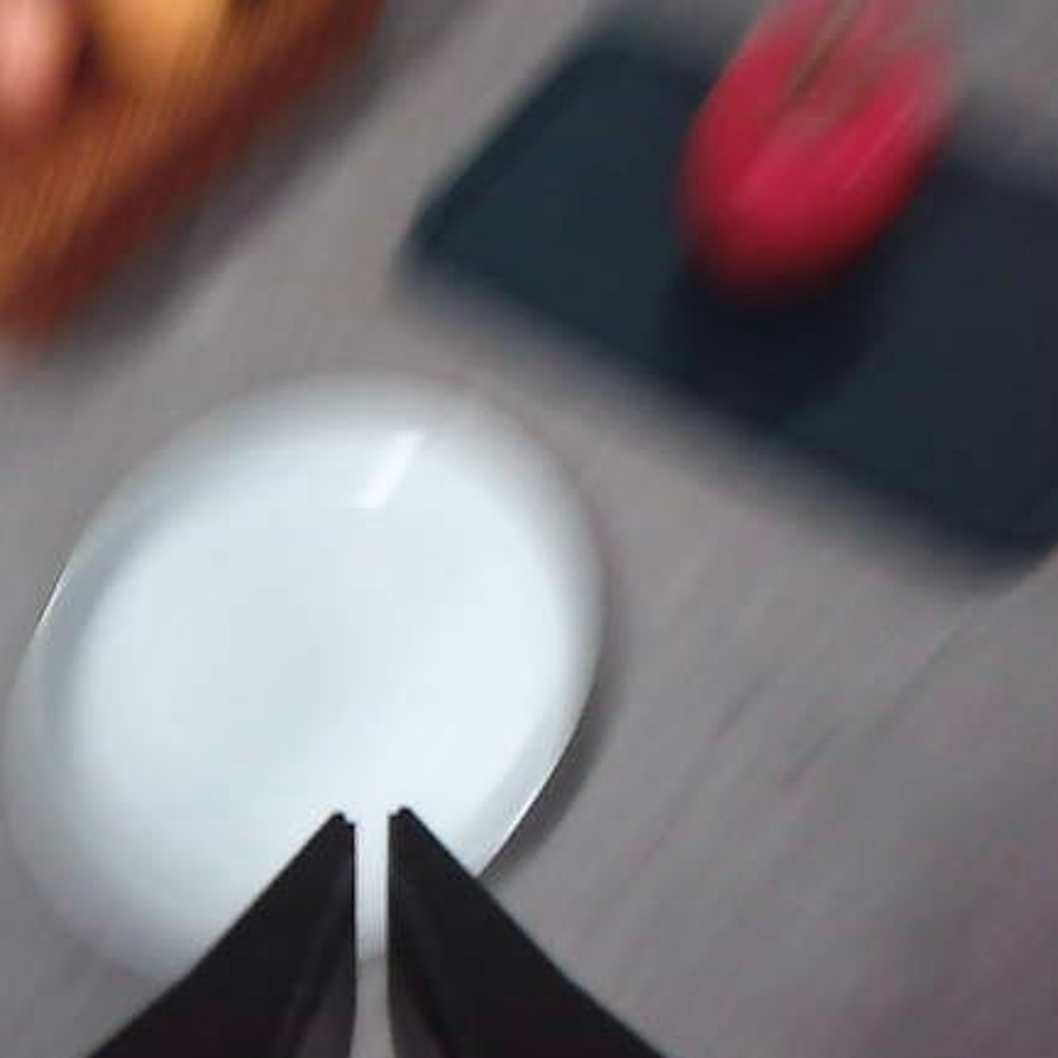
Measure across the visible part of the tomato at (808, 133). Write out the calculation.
Physical size ~ 7.5 cm
Endpoints: (716, 84), (912, 189)
Apparent size = sqrt((912 - 716)**2 + (189 - 84)**2) = 222 px
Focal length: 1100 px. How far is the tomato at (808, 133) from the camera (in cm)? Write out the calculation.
Depth = focal length * physical size / apparent size = 1100 * 7.5 / 222 = 37.2 cm
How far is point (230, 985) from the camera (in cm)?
8.4
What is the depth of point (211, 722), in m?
0.37
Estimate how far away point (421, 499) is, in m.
0.40
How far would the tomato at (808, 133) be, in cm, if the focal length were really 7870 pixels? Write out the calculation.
Depth = focal length * physical size / apparent size = 7870 * 7.5 / 222 = 265.9 cm
